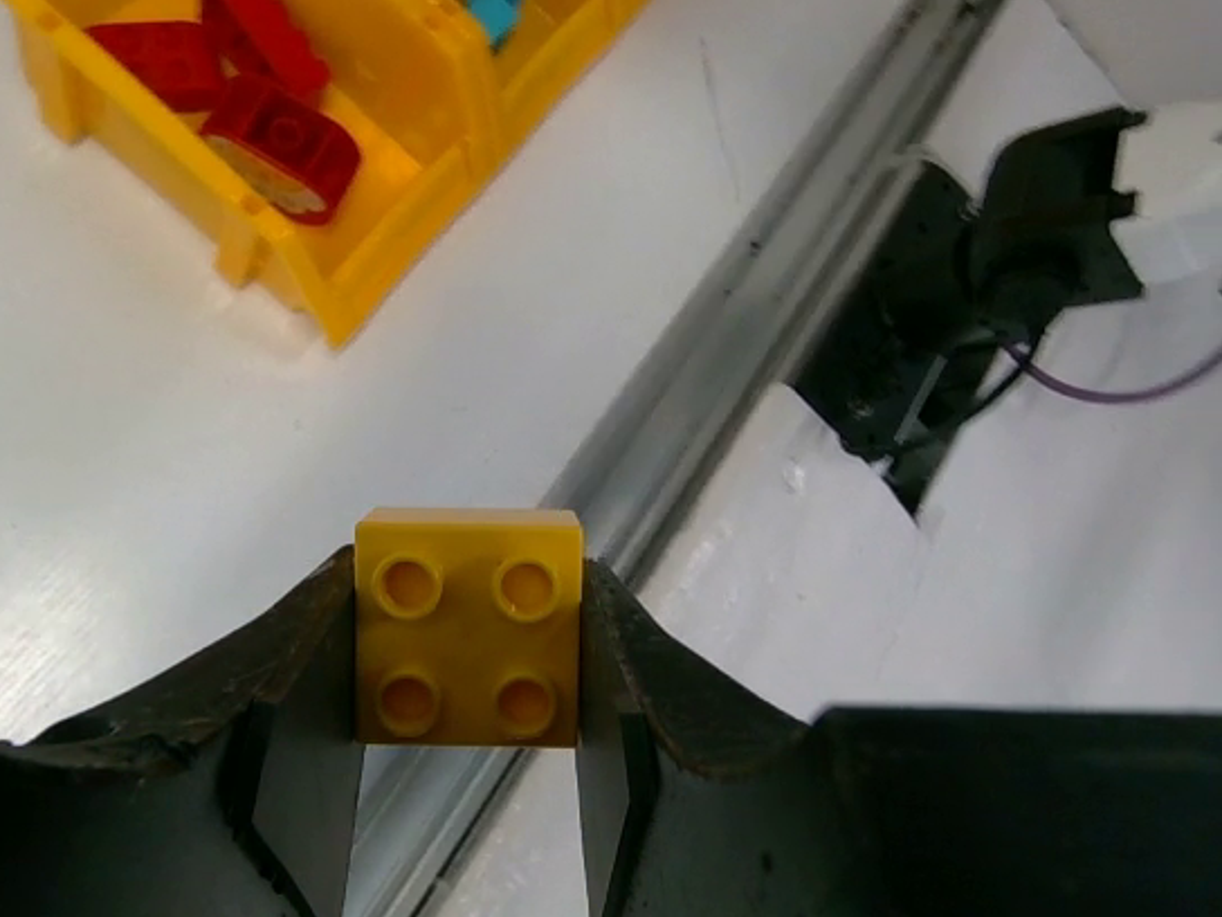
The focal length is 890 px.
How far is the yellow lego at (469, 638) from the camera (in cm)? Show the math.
True size ≈ 3.3 cm
Edges: (469, 511), (469, 745)
Apparent size = 745 − 511 = 234 px
Distance from the camera = focal length × true size / apparent size = 890 × 3.3 / 234 = 12.6 cm
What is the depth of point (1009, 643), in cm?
53.8
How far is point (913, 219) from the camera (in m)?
0.53
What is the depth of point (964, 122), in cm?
57.6
